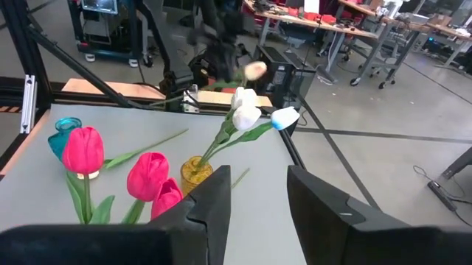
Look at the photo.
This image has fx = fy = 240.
hmm, the red tulips at <151, 177>... left of my hand or right? left
how far in front of the tool tip is the red tulips at <151, 177>, along the approach
Roughly is fine. 0.09 m
Based on the wrist camera, what up or down move of the end effector aligns it with the red tulips at <151, 177>? Roughly is fine. down by 0.05 m
